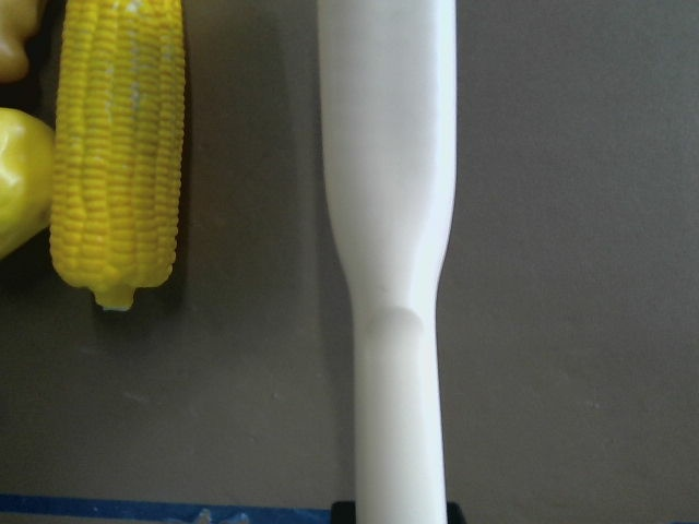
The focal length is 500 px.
Q: Say the depth of the surface at (429, 178).
A. 26.5 centimeters
B. 13.6 centimeters
A: B. 13.6 centimeters
Q: Work out which of the surface at (537, 177) and the surface at (122, 436) is closer to the camera.
A. the surface at (122, 436)
B. the surface at (537, 177)
A: B. the surface at (537, 177)
Q: How far from the camera would you say the surface at (401, 324) is?
A. 8.1 centimeters
B. 13.1 centimeters
A: B. 13.1 centimeters
Q: Tell which is farther away: the surface at (81, 460) or the surface at (563, 90).
A. the surface at (563, 90)
B. the surface at (81, 460)
A: B. the surface at (81, 460)
Q: quick q: the surface at (312, 319) under 30 centimeters from the cam?
A. No
B. Yes
A: B. Yes
